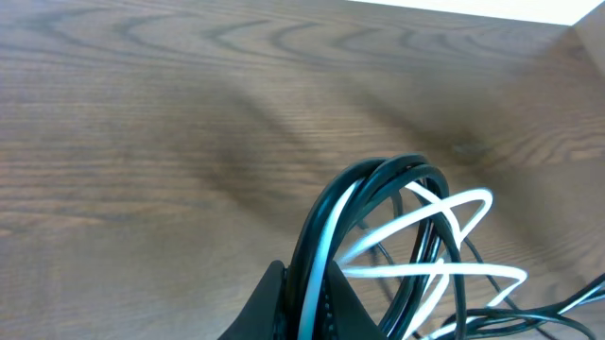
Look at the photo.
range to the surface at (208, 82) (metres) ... 0.401
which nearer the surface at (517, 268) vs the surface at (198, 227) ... surface at (198, 227)
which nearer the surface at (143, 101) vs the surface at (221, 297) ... surface at (221, 297)
